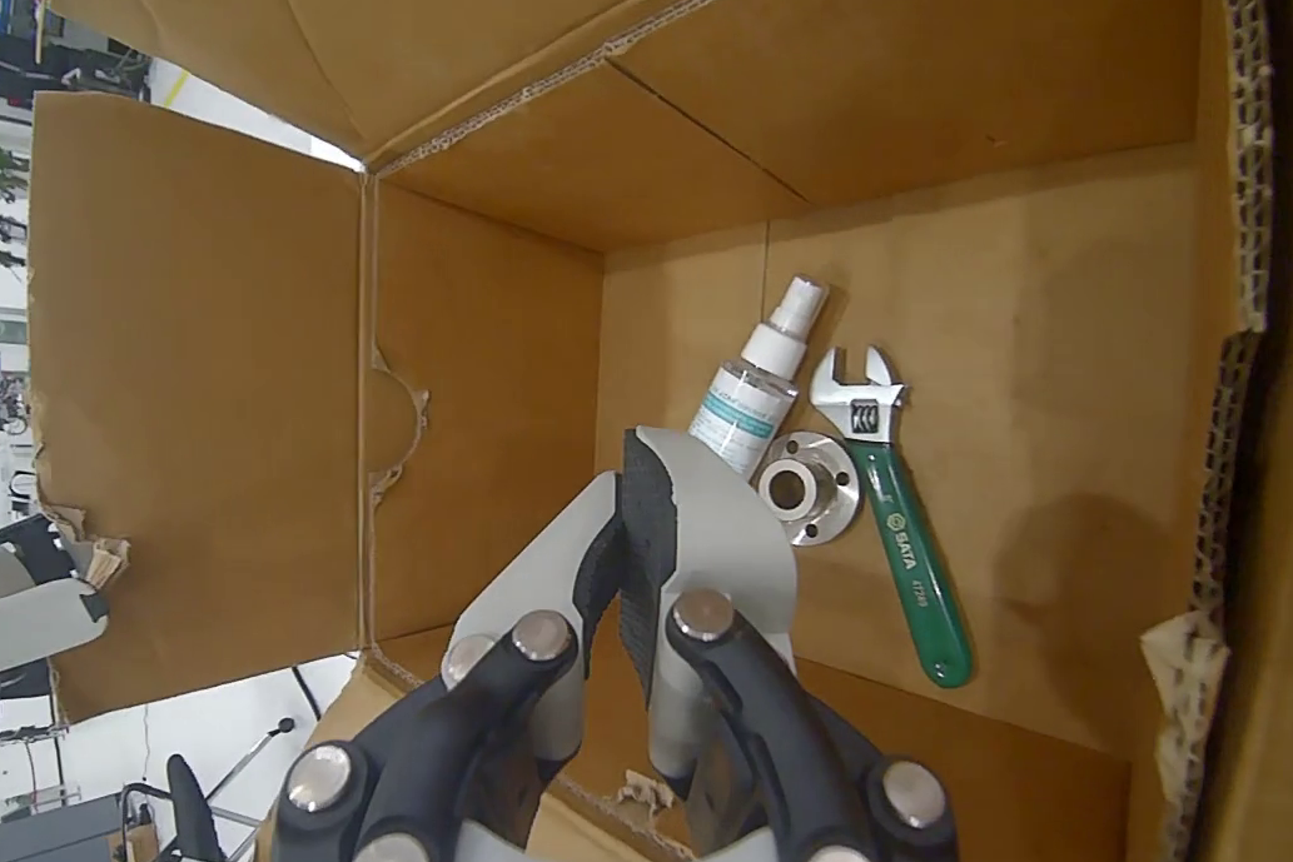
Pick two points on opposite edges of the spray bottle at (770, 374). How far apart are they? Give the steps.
Physical size ≈ 3.2 cm
Edges: (739, 357), (798, 390)
Apparent size = √((798 - 739)² + (390 - 357)²) = 68 px
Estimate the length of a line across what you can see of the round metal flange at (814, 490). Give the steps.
Physical size ≈ 5.3 cm
Edges: (779, 438), (842, 531)
Apparent size = √((842 - 779)² + (531 - 438)²) = 112 px
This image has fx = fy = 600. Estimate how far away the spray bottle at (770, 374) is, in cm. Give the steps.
Distance from the camera = focal length · physical size / apparent size = 600 · 3.2 / 68 = 28.2 cm
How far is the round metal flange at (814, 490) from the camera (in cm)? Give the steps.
Distance from the camera = focal length · physical size / apparent size = 600 · 5.3 / 112 = 28.4 cm
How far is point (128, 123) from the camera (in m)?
0.21
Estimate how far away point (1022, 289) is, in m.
0.23
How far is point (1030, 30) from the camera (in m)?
0.15
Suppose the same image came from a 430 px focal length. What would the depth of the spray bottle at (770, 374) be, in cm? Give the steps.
Distance from the camera = focal length · physical size / apparent size = 430 · 3.2 / 68 = 20.2 cm
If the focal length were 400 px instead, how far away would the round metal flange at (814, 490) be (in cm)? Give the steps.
Distance from the camera = focal length · physical size / apparent size = 400 · 5.3 / 112 = 18.9 cm
